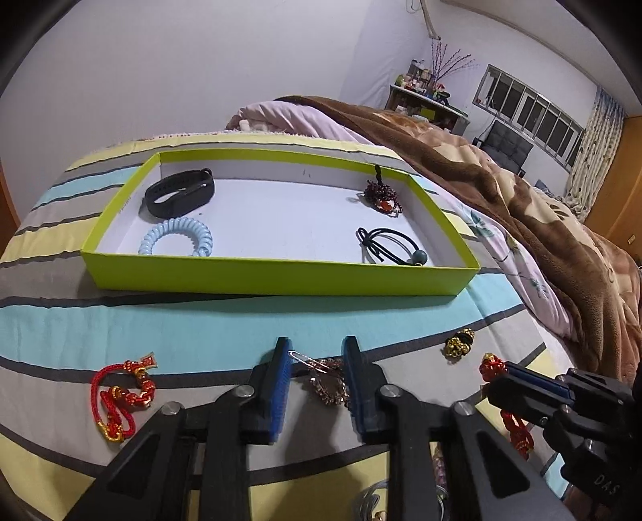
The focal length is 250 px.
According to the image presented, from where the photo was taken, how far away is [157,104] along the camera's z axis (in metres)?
0.726

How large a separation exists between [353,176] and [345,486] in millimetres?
268

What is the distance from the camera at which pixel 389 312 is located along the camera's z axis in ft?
0.526

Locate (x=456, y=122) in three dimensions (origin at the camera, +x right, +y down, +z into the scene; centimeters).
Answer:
(125.7, -143.7, 163.8)

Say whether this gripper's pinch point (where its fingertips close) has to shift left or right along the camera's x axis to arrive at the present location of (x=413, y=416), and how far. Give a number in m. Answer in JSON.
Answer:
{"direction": "right", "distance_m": 0.029}

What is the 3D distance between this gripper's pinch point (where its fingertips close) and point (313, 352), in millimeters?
6

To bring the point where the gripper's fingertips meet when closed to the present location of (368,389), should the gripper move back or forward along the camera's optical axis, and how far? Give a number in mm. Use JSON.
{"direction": "back", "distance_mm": 49}

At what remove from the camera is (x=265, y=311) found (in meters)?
0.141

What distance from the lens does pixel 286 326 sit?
0.138 metres

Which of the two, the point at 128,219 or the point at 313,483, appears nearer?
the point at 313,483

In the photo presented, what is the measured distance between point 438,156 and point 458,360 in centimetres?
61.5

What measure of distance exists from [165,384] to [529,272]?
59.4 centimetres

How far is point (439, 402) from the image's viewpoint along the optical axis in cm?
12.4

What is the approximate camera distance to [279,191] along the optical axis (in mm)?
225

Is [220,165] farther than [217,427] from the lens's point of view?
Yes

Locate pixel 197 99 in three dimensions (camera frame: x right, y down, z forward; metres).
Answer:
(-0.592, -0.879, 0.855)

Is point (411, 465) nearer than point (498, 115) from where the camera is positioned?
Yes

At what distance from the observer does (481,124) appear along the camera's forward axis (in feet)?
5.404

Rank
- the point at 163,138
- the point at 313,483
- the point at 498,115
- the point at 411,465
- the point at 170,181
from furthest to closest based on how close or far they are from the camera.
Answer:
the point at 498,115, the point at 163,138, the point at 170,181, the point at 313,483, the point at 411,465

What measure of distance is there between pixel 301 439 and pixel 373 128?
2.213 ft

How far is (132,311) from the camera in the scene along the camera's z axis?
116 millimetres

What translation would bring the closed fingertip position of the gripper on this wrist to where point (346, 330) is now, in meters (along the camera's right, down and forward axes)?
(0.017, -0.005, 0.014)

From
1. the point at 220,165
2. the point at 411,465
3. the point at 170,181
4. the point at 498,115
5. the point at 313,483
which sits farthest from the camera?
the point at 498,115

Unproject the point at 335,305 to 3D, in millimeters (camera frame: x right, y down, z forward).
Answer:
(11, 16, 154)

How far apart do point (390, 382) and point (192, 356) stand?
110 mm

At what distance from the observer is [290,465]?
0.089 m

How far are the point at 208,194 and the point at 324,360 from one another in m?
0.163
